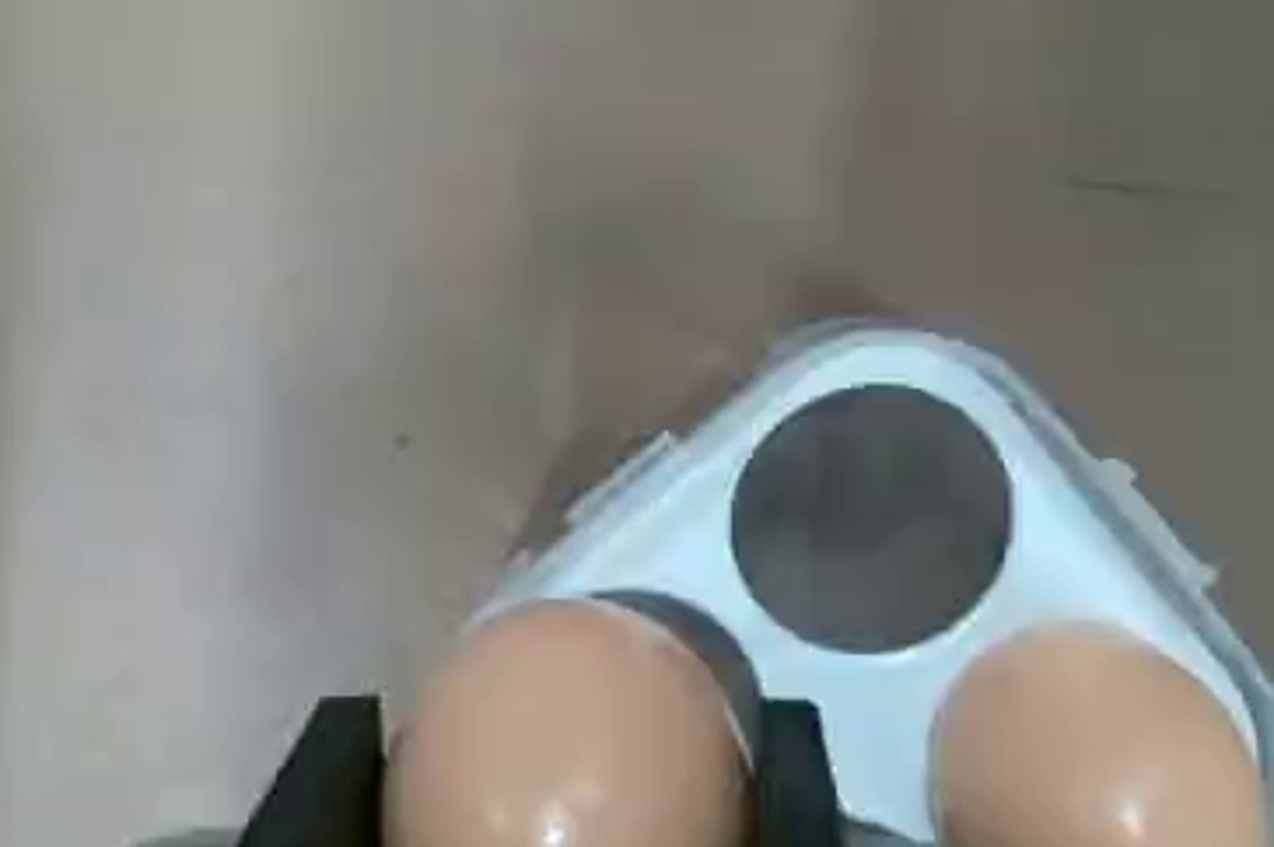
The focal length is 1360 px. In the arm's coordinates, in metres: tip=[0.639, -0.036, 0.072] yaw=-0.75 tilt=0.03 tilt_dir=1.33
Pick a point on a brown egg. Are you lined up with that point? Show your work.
Brown egg: pixel (565, 827)
Going straight down, the gripper lands at: (574, 778)
Error right in the picture ≈ 0.002 m
Error up in the picture ≈ 0.006 m, after correcting for the viewing angle (in raw pixels, the point is below the landing spot)
Picture right, in the arm's axes = (cos(yaw), sin(yaw)) = (cos(-0.75), sin(-0.75)) = (0.732, -0.682)
Picture up, in the arm's axes = (-sin(yaw), cos(yaw)) = (0.682, 0.732)
Move = error right × picture right + error up × picture up = 0.002 × (0.732, -0.682) + 0.006 × (0.682, 0.732) = (0.006, 0.003) m
Target = tip + move = (0.639, -0.036) + (0.006, 0.003) = (0.645, -0.033) m
Length of the move = √(0.006² + 0.003²) = 0.007 m
Lined up (within 0.02 m)? 0.007 < 0.02, so yes
